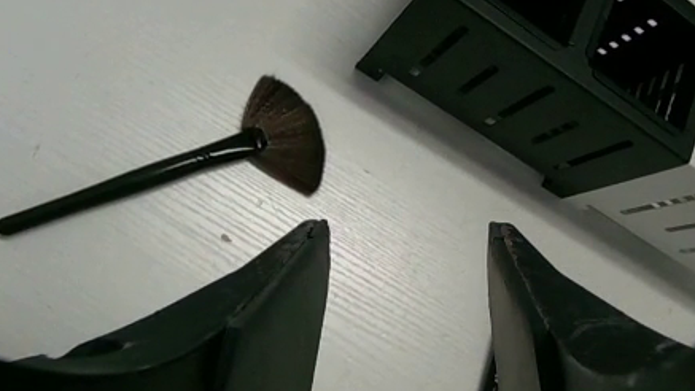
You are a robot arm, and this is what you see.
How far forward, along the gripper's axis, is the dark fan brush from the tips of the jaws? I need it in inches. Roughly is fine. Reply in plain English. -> 7 in in the pointing direction.
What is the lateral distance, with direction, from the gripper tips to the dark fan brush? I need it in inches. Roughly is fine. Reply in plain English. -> 3 in to the left, approximately.
